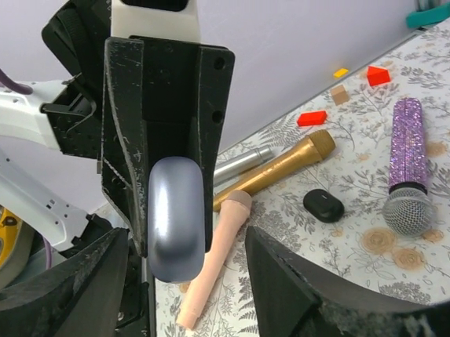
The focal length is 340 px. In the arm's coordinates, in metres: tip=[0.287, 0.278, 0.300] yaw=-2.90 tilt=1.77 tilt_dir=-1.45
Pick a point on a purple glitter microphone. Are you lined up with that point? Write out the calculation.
Purple glitter microphone: pixel (407, 208)
Going straight down, the gripper lands at: (185, 233)
Gap right in the picture ≈ 0.132 m
Gap up in the picture ≈ 0.178 m
Picture right, in the arm's axes = (cos(yaw), sin(yaw)) = (cos(-2.90), sin(-2.90)) = (-0.971, -0.239)
Picture up, in the arm's axes = (-sin(yaw), cos(yaw)) = (0.239, -0.971)
Move = gap right * picture right + gap up * picture up = 0.132 * (-0.971, -0.239) + 0.178 * (0.239, -0.971) = (-0.086, -0.204) m
New position = tip + move = (0.287, 0.278) + (-0.086, -0.204) = (0.201, 0.074) m
Length of the move = sqrt((-0.086)^2 + (-0.204)^2) = 0.221 m
Lined up (within 0.02 m)? 0.221 >= 0.02, so no
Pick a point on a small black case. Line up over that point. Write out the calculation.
Small black case: pixel (322, 204)
Going straight down, the gripper lands at: (185, 233)
Gap right in the picture ≈ 0.054 m
Gap up in the picture ≈ 0.260 m
Picture right, in the arm's axes = (cos(yaw), sin(yaw)) = (cos(-2.90), sin(-2.90)) = (-0.971, -0.239)
Picture up, in the arm's axes = (-sin(yaw), cos(yaw)) = (0.239, -0.971)
Move = gap right * picture right + gap up * picture up = 0.054 * (-0.971, -0.239) + 0.260 * (0.239, -0.971) = (0.010, -0.265) m
New position = tip + move = (0.287, 0.278) + (0.010, -0.265) = (0.297, 0.013) m
Length of the move = sqrt(0.010^2 + (-0.265)^2) = 0.265 m
Lined up before moving (within 0.02 m)? 0.265 >= 0.02, so no
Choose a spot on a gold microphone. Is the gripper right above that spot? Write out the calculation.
Gold microphone: pixel (315, 146)
Going straight down, the gripper lands at: (185, 233)
Gap right in the picture ≈ 0.083 m
Gap up in the picture ≈ 0.365 m
Picture right, in the arm's axes = (cos(yaw), sin(yaw)) = (cos(-2.90), sin(-2.90)) = (-0.971, -0.239)
Picture up, in the arm's axes = (-sin(yaw), cos(yaw)) = (0.239, -0.971)
Move = gap right * picture right + gap up * picture up = 0.083 * (-0.971, -0.239) + 0.365 * (0.239, -0.971) = (0.007, -0.374) m
New position = tip + move = (0.287, 0.278) + (0.007, -0.374) = (0.294, -0.096) m
Length of the move = sqrt(0.007^2 + (-0.374)^2) = 0.374 m
Lined up (within 0.02 m)? 0.374 >= 0.02, so no
